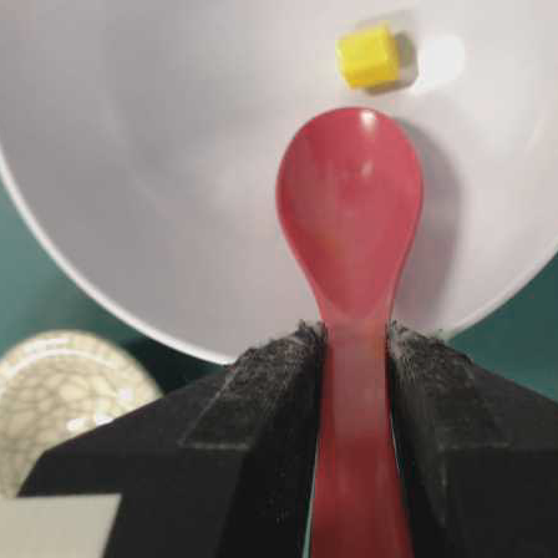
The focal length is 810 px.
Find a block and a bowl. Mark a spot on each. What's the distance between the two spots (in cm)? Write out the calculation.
Block: pixel (369, 56), depth ~ 22.2 cm
Bowl: pixel (140, 150), depth ~ 21.8 cm
Difference in the image plane ~ 6.7 cm
Depth difference = 22.2 - 21.8 = 0.4 cm
Total distance = sqrt(difference in the image plane**2 + depth difference**2) = sqrt(6.7**2 + 0.4**2) = 6.7 cm
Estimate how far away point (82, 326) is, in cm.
26.6
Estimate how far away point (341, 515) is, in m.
0.14
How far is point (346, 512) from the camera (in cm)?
13.9
